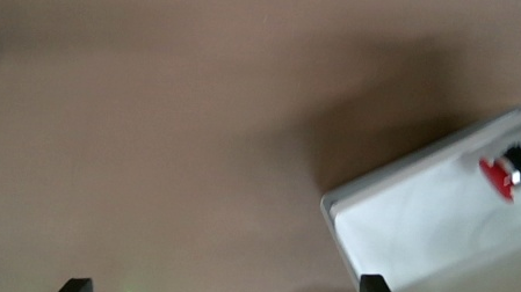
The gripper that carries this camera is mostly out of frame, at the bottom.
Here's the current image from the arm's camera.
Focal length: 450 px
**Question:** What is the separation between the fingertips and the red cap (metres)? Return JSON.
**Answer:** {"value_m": 0.283}

